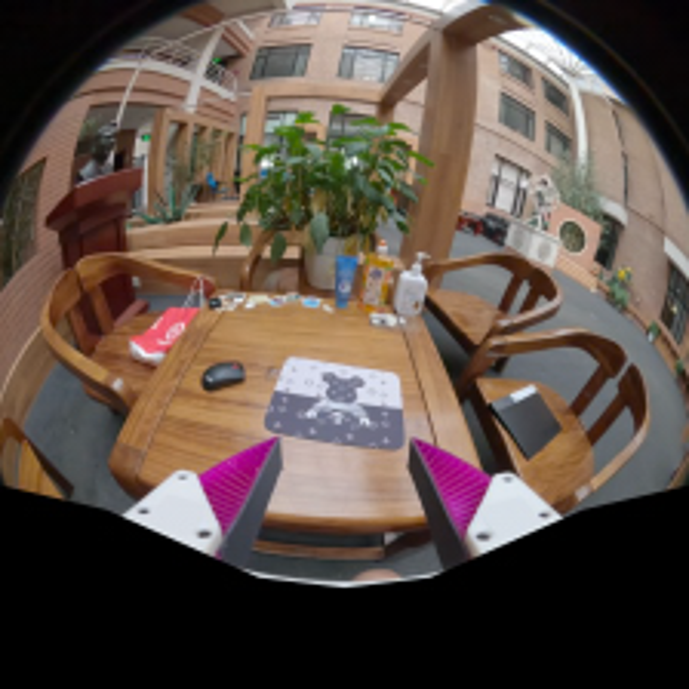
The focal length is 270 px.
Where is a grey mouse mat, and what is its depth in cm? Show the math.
Pixel: (336, 401)
Endpoints: (275, 393), (400, 414)
Apparent size = sqrt((400 - 275)**2 + (414 - 393)**2) = 127 px
Real size ~ 24.7 cm
Depth = focal length * real size / apparent size = 270 * 24.7 / 127 = 52.5 cm
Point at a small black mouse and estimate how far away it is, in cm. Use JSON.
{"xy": [223, 376], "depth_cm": 49.6}
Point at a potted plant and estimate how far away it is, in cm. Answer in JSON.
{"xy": [321, 186], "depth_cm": 99.2}
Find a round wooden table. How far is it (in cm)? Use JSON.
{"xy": [186, 432], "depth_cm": 39.9}
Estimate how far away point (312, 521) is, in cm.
32.4
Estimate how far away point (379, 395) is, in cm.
54.4
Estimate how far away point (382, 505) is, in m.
0.350
